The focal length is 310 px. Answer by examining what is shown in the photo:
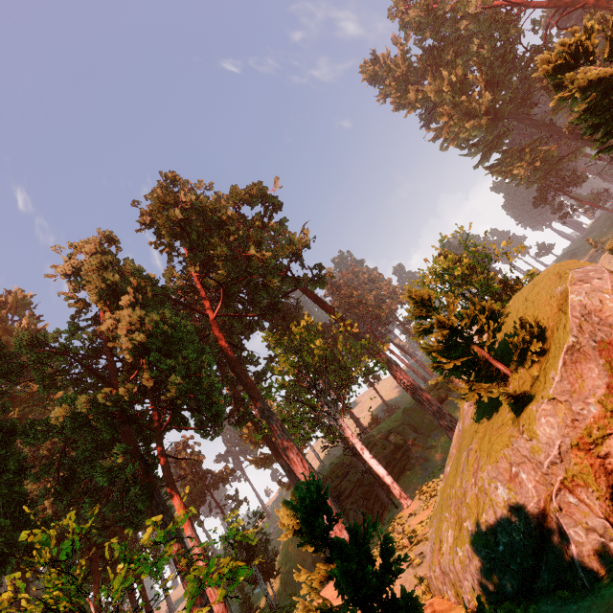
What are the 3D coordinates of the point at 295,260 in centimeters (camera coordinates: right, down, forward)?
(-122, -513, 3388)

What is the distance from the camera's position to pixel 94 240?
30.2 metres

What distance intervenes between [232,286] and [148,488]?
1847 cm

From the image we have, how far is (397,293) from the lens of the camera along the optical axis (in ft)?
233

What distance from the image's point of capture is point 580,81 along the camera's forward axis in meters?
14.7

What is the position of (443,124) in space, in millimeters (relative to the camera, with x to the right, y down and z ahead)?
(26178, -34751, 58375)

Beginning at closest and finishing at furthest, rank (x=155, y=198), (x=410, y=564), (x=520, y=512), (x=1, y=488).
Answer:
(x=520, y=512) < (x=410, y=564) < (x=1, y=488) < (x=155, y=198)

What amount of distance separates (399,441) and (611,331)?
3467 cm

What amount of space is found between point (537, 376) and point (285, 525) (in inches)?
252

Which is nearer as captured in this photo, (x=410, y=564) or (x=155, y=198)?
(x=410, y=564)

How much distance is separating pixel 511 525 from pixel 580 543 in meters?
1.18

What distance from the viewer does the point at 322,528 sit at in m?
3.69

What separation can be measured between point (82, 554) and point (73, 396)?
2315cm

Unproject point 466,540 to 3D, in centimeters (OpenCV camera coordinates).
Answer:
(366, 535, 700)

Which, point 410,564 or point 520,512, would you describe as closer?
point 520,512

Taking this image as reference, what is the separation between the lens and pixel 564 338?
22.0ft

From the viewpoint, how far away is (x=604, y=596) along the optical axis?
14.7 ft

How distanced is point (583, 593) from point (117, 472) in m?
18.9

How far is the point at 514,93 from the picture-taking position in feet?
186

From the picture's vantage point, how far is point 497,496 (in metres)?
6.59

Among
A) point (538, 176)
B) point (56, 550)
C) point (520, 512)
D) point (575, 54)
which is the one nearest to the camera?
point (56, 550)

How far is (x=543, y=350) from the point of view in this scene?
748 cm

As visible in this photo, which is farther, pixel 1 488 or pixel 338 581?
pixel 1 488
